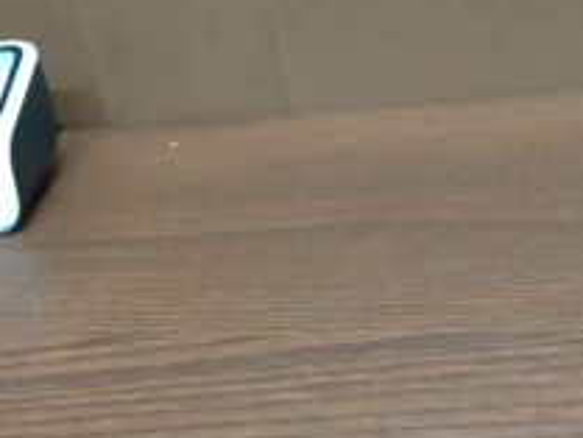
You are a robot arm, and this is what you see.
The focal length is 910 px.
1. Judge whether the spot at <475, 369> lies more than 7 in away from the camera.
Yes
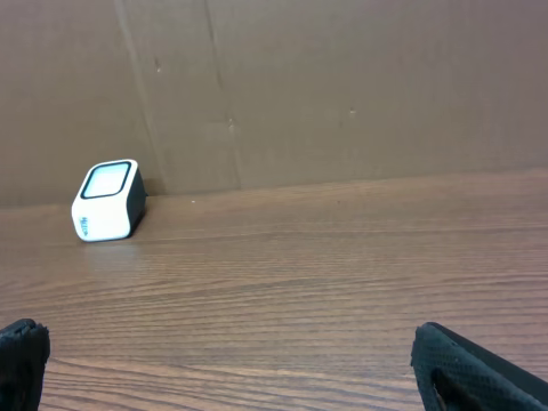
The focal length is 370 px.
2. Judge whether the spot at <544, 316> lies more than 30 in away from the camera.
No
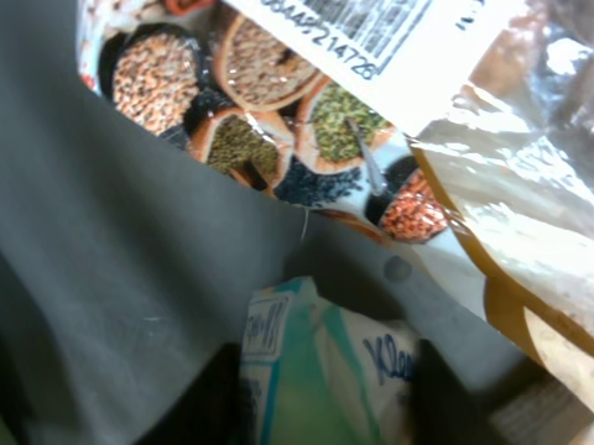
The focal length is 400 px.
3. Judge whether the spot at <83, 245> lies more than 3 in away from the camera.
Yes
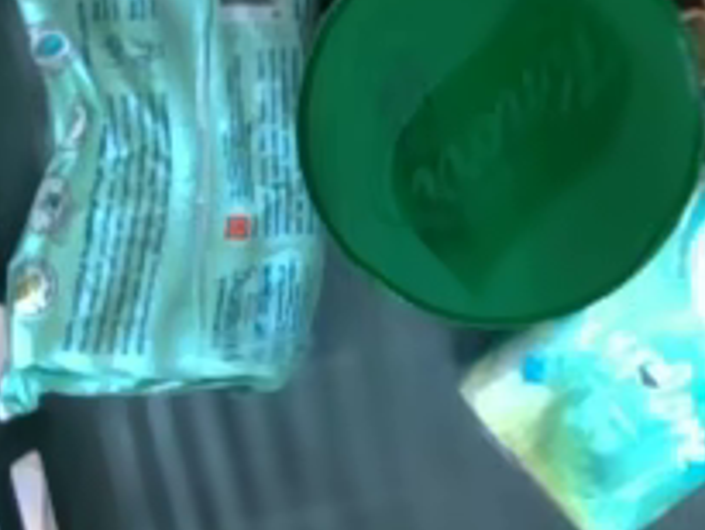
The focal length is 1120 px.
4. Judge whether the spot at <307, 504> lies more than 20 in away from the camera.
No
